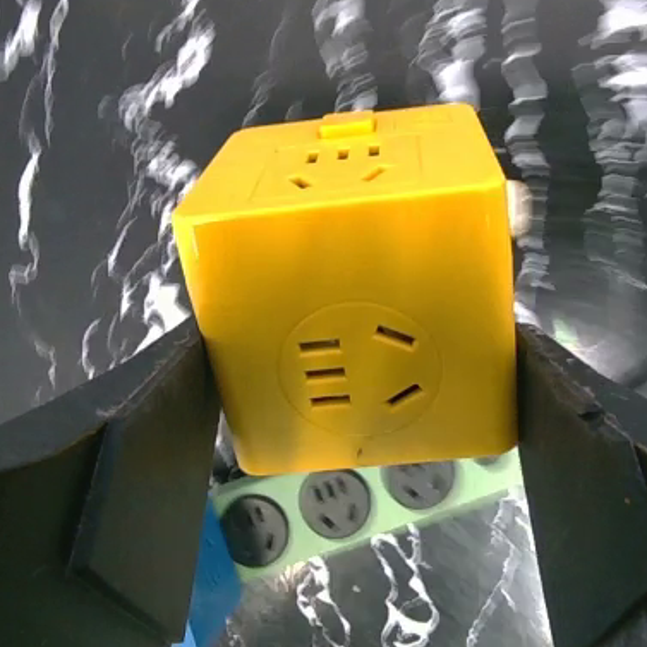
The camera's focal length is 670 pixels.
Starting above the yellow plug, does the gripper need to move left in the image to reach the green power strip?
no
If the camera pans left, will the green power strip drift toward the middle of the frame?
no
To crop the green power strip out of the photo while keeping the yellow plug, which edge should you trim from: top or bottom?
bottom
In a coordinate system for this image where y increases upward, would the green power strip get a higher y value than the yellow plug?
no
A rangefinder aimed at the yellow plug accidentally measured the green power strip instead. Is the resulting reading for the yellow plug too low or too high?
too high
